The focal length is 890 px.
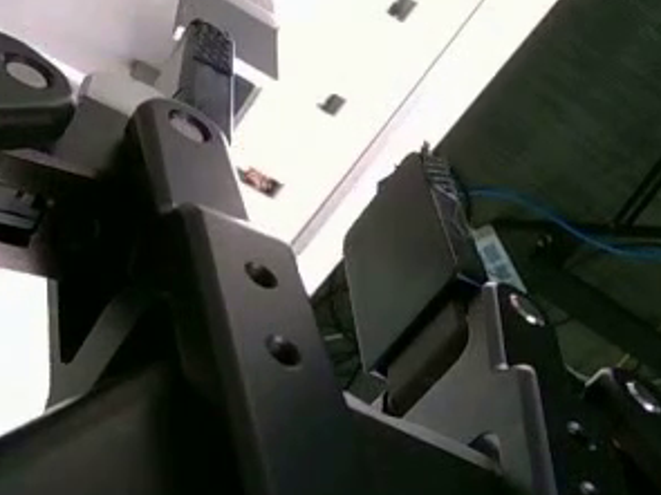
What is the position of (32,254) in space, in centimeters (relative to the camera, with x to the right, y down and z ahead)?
(-3.7, 0.1, 10.9)

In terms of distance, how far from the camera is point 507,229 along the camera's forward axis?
54.29 inches

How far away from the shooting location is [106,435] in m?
0.074

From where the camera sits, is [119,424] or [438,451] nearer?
[119,424]

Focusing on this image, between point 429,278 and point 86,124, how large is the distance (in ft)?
0.188

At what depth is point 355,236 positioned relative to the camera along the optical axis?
16.5 centimetres

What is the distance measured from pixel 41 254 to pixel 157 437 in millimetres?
42

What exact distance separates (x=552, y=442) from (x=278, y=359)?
33 mm

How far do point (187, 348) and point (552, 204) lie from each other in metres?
1.323

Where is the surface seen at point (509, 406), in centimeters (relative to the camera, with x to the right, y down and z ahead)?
(2.1, 1.9, 10.7)

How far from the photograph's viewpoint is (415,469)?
0.306 ft

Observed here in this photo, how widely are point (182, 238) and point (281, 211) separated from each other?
0.247 metres

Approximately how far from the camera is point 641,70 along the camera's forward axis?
1.248m

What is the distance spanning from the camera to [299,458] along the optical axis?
74 mm

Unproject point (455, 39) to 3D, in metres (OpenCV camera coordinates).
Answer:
(0.041, -0.069, 0.305)

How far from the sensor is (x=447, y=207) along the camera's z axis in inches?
5.87

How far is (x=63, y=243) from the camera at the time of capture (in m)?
0.110

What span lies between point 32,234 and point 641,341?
57.91 inches

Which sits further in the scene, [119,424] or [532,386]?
[532,386]

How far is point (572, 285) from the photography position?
1.420 m
